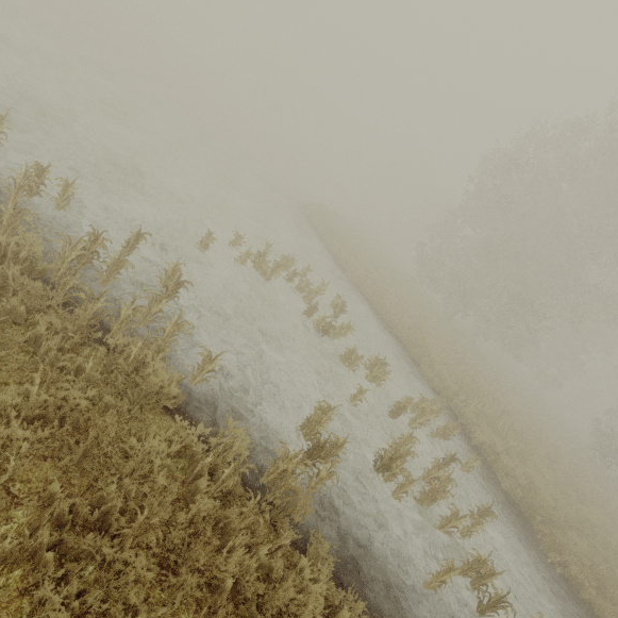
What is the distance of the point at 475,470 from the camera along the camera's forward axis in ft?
34.3

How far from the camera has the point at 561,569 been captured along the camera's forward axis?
9.04m

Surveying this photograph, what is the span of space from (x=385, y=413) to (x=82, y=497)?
25.1 feet

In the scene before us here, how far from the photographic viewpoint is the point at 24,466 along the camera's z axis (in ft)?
9.96

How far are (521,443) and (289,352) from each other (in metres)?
13.4

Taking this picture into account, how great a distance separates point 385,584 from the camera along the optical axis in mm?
4979

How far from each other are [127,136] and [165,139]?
3289 mm

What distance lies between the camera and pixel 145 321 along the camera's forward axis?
5.43m

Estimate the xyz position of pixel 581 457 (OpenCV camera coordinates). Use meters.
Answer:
(19.76, 10.79, 24.07)

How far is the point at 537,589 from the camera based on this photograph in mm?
7747

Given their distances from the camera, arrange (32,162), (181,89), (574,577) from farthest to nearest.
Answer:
(181,89) → (574,577) → (32,162)

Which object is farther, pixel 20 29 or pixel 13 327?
pixel 20 29

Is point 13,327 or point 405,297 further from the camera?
point 405,297

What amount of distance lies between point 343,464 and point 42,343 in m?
5.23

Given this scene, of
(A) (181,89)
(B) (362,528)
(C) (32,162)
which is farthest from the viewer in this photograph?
(A) (181,89)

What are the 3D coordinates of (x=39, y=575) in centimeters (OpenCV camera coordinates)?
(-210, 208, 269)

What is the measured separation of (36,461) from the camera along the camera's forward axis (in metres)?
3.07

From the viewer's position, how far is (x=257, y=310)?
9130 millimetres

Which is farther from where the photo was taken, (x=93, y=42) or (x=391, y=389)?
(x=93, y=42)

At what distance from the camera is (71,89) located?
1214cm

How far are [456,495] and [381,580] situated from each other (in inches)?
182
